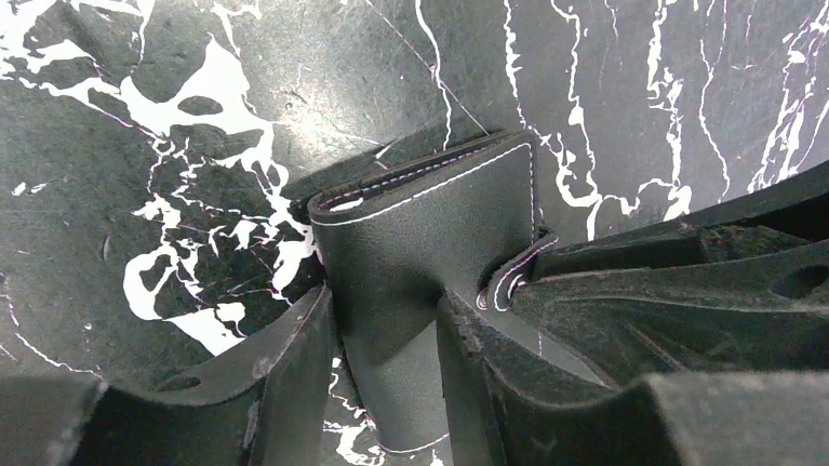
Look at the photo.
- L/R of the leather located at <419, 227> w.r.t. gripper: right
